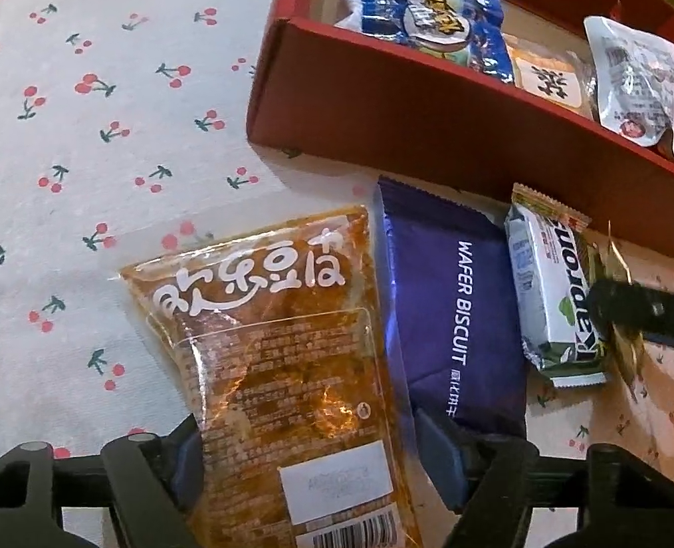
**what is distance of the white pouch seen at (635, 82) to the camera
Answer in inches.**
around 8.7 in

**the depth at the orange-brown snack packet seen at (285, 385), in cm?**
around 12.1 cm

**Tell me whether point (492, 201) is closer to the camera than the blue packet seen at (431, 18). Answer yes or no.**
no

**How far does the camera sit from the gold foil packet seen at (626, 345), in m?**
around 0.188 m

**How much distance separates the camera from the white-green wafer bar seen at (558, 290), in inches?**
around 7.5 in

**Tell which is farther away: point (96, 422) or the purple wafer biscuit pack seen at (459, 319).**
the purple wafer biscuit pack seen at (459, 319)

